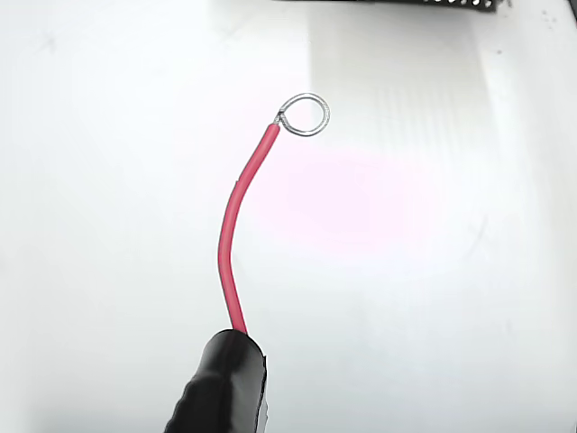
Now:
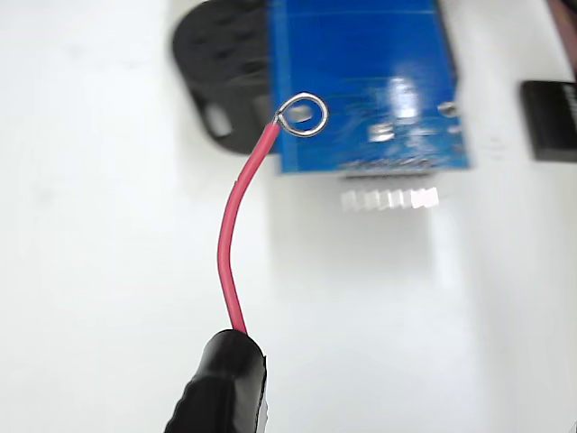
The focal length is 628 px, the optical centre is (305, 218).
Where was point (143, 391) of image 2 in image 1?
[142, 238]
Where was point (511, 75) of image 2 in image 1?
out of view
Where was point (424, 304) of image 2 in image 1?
[478, 147]
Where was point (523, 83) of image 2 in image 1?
out of view
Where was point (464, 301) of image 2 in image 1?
[520, 148]
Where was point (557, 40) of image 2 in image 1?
out of view
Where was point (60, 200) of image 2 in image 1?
[61, 50]
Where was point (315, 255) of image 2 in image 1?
[354, 94]
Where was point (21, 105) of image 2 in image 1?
out of view
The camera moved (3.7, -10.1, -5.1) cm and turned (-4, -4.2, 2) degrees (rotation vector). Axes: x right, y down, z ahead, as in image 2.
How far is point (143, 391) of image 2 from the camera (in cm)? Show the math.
Match in image 1: (142, 238)
Lens distortion: too large to triangulate
Depth by eye ≈ 31.5 cm
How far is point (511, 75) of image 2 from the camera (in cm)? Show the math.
Match in image 1: out of view, so can't triangulate
Depth by eye ≈ 37.5 cm
